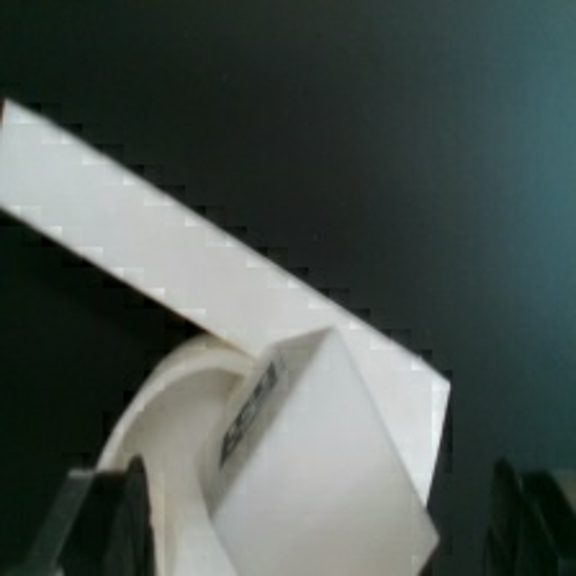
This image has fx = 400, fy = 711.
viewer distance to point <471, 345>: 19.3 cm.
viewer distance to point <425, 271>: 18.8 cm.
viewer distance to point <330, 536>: 8.6 cm.
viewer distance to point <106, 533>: 6.7 cm.
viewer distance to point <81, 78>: 16.8 cm.
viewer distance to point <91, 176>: 14.1 cm.
